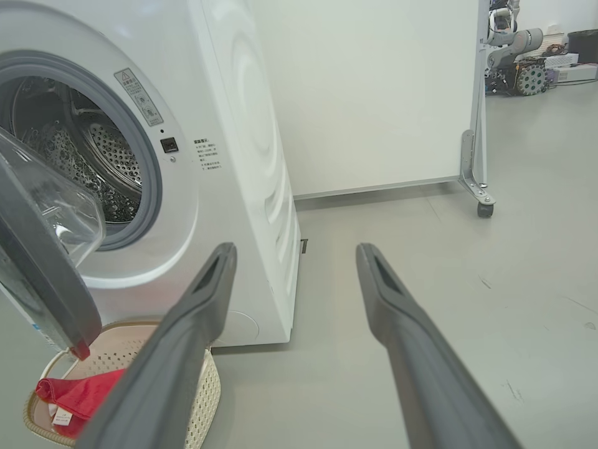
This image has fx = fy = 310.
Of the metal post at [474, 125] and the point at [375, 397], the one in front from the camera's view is the point at [375, 397].
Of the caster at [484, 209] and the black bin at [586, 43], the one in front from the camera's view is the caster.
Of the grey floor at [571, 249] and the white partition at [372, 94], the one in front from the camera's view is the grey floor.
